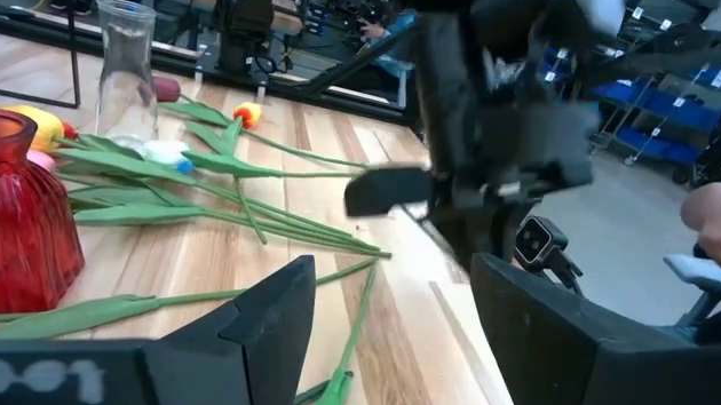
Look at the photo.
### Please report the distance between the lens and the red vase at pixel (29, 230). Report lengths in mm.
about 196 mm

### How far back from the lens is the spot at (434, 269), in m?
about 0.379 m

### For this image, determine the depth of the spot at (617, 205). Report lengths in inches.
about 150.2 in

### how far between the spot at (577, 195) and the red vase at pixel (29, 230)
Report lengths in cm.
about 423.0 cm

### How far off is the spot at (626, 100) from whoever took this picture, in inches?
about 208.5 in

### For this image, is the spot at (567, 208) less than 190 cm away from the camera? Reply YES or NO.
NO

